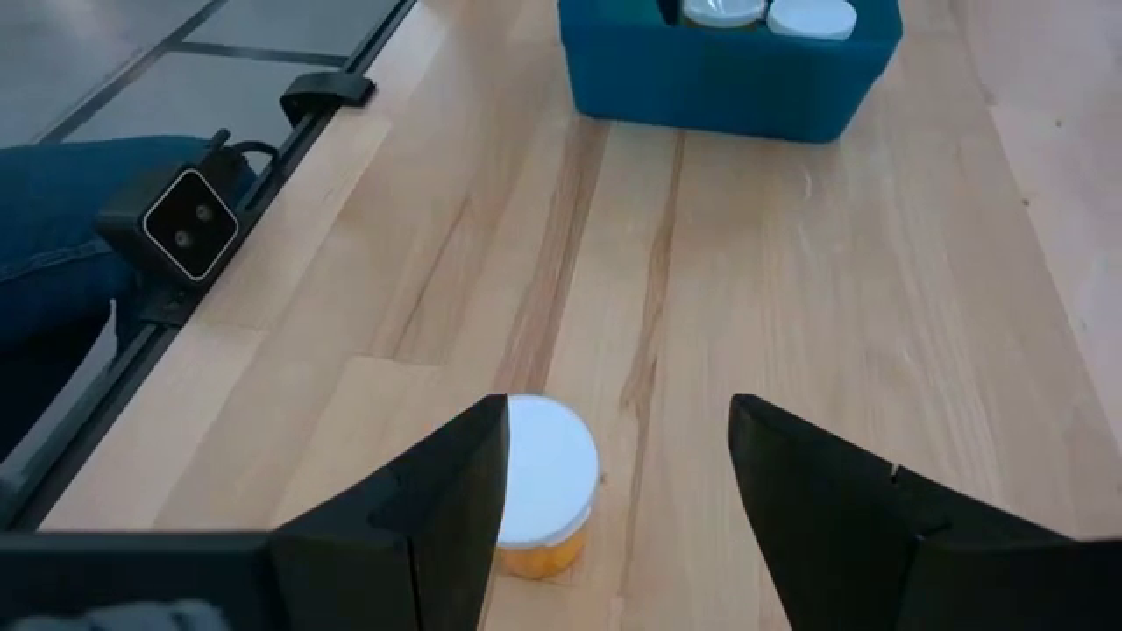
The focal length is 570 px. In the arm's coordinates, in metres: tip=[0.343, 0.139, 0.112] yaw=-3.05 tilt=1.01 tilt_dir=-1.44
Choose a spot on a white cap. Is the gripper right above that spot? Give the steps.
White cap: pixel (554, 463)
Where the gripper would land: (613, 573)
Offset right in the picture ≈ -0.017 m
Offset up in the picture ≈ 0.015 m
Picture right, in the arm's axes = (cos(yaw), sin(yaw)) = (cos(-3.05), sin(-3.05)) = (-0.996, -0.091)
Picture up, in the arm's axes = (-sin(yaw), cos(yaw)) = (0.091, -0.996)
Move = offset right × picture right + offset up × picture up = -0.017 × (-0.996, -0.091) + 0.015 × (0.091, -0.996) = (0.018, -0.013) m
New position = tip + move = (0.343, 0.139) + (0.018, -0.013) = (0.361, 0.126) m
Length of the move = √(0.018² + (-0.013)²) = 0.022 m
Lined up (within 0.02 m)? 0.022 ≥ 0.02, so no
